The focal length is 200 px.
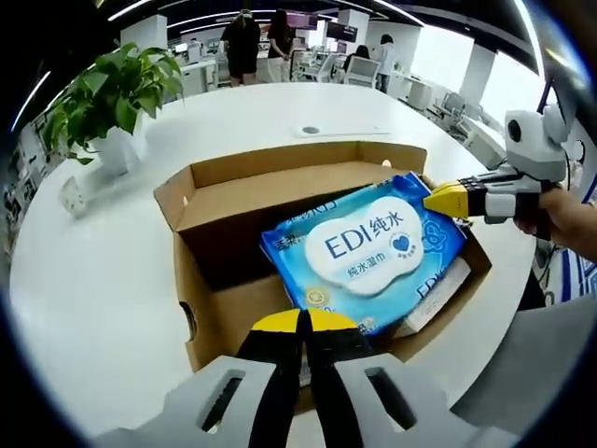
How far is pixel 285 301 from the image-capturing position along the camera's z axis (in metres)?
0.203

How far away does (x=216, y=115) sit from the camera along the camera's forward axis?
0.502m

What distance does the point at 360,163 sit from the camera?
12.78 inches

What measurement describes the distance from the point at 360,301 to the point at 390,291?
0.086 feet

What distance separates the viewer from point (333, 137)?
440 mm

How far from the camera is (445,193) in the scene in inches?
5.83

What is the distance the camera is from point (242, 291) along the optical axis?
20.4 centimetres

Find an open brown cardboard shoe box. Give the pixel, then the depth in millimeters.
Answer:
(219, 201), 199 millimeters

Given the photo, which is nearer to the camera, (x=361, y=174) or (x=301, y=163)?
(x=361, y=174)

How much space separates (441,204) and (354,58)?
2999 millimetres

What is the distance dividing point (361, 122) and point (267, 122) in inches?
11.00

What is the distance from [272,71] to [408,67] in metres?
3.818

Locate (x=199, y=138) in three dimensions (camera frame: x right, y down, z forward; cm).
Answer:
(-26.2, -20.7, 40.6)

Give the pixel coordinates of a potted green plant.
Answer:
(112, 93)

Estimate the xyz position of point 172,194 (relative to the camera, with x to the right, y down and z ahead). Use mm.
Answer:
(-131, -27, 161)

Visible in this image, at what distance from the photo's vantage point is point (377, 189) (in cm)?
18.0

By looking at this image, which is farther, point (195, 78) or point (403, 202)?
point (195, 78)

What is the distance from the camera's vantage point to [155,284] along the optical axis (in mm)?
192

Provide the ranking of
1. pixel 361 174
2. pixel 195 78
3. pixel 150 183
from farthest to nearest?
pixel 195 78
pixel 150 183
pixel 361 174
